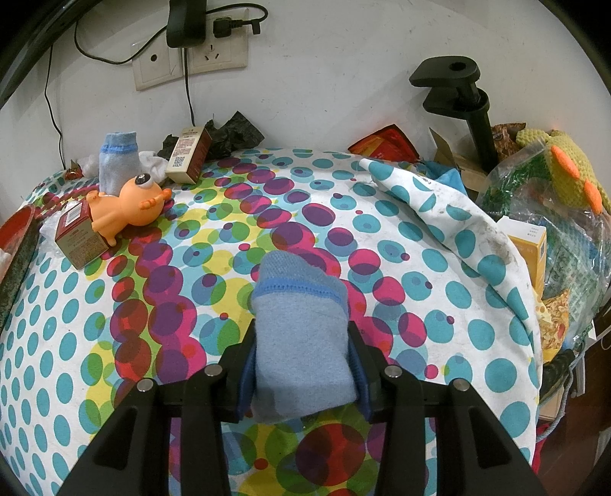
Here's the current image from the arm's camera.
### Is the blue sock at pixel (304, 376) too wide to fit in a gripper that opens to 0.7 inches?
yes

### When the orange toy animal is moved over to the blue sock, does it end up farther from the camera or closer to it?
closer

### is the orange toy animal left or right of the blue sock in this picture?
left

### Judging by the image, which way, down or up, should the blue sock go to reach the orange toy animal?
up

